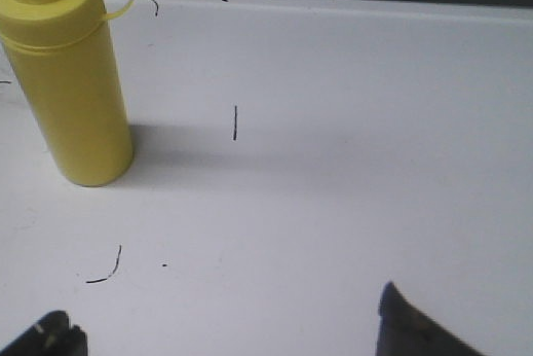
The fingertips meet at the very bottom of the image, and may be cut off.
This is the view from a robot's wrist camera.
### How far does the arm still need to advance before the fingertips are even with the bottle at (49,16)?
0.183 metres.

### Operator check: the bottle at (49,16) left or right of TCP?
Left.

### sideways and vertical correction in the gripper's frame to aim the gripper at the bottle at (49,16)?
Left by 0.092 metres, up by 0.069 metres.

